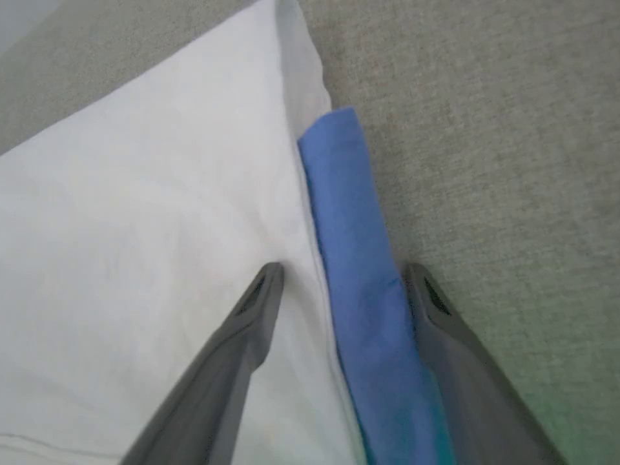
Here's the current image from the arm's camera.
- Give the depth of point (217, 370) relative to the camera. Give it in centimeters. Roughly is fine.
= 7
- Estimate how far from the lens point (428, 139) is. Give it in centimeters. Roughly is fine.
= 10
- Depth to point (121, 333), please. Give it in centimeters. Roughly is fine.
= 14
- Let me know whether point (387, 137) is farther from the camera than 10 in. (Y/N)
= N
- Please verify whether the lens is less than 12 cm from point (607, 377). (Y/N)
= Y
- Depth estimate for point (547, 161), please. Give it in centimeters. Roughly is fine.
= 8
